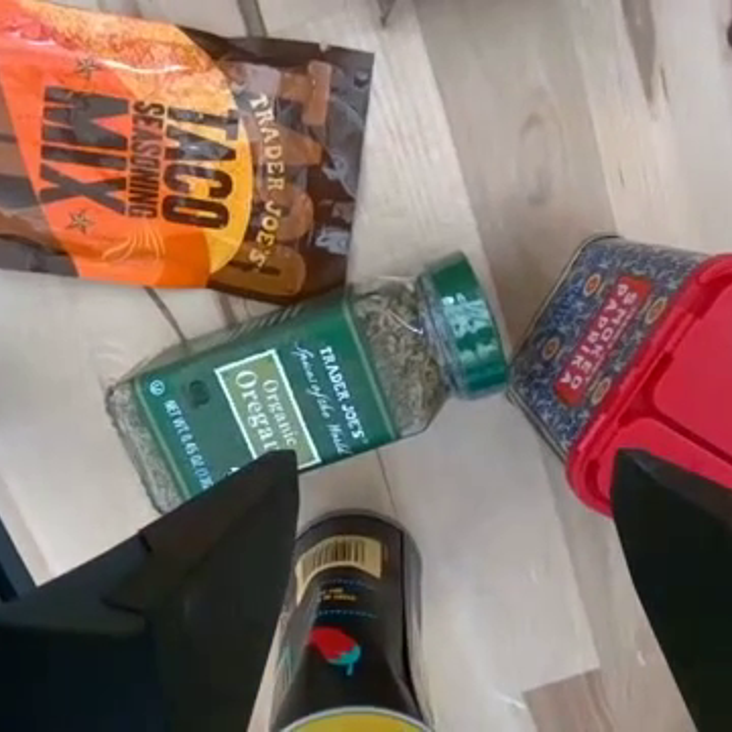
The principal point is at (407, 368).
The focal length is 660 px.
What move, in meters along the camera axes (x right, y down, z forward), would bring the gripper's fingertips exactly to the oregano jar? (-0.037, -0.010, 0.070)
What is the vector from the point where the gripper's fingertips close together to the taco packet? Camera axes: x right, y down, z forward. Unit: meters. (-0.090, -0.081, 0.077)
